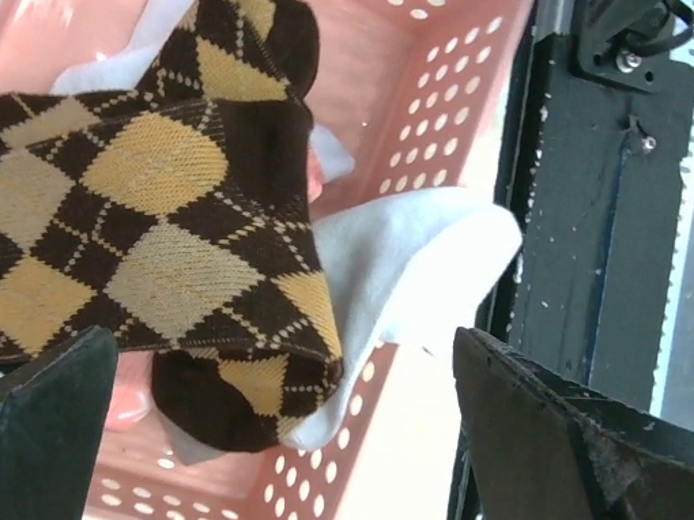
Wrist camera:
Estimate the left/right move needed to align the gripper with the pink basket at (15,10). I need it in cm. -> Left: 12.0 cm.
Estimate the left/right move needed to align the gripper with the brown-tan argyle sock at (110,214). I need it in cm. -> Left: 5.8 cm.
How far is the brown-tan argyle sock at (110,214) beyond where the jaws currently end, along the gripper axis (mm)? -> Approximately 59 mm.
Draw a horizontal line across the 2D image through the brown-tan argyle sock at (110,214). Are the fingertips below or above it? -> Below.
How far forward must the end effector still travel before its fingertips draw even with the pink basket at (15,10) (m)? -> Approximately 0.176 m.
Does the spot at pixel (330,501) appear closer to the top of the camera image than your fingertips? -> No.
